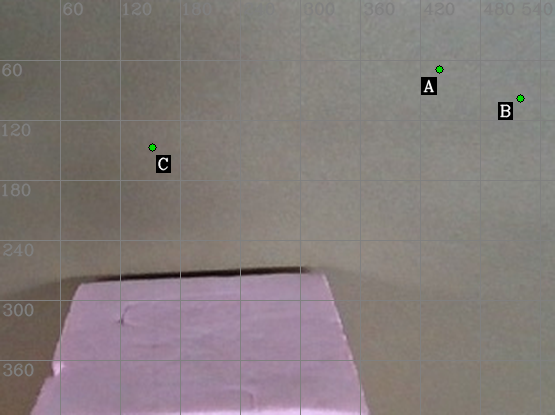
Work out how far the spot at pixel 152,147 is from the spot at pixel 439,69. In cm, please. around 7.2 centimetres
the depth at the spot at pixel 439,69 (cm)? around 16.6 centimetres
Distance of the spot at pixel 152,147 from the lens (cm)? around 16.6 centimetres
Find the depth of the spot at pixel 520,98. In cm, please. around 17.1 centimetres
